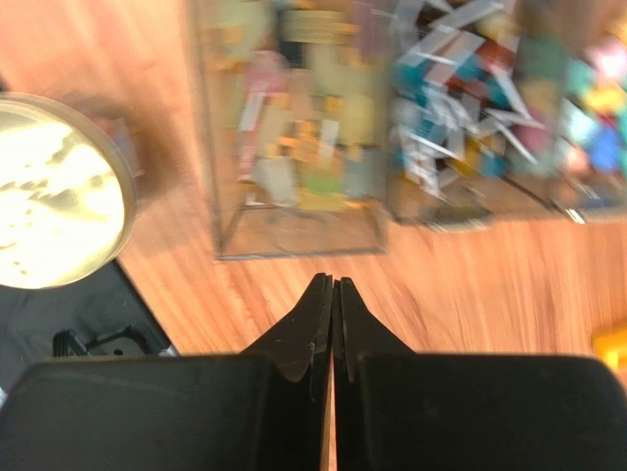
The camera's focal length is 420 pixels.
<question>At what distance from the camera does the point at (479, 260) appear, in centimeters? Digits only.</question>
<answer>28.1</answer>
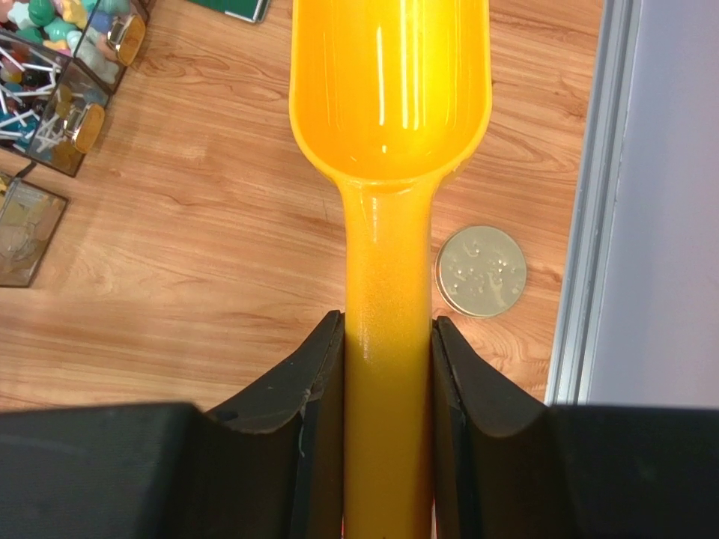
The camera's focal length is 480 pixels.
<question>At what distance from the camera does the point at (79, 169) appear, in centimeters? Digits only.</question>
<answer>41.9</answer>
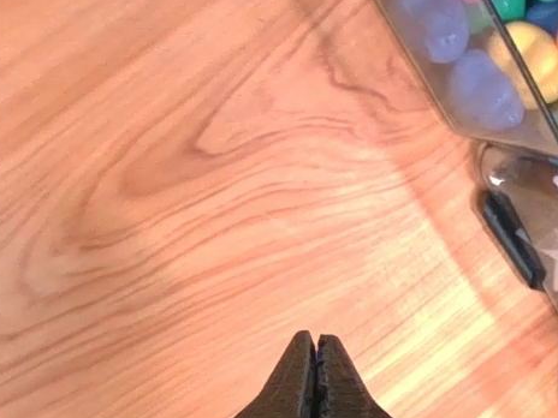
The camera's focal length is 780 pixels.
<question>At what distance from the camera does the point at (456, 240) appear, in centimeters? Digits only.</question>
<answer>22.4</answer>
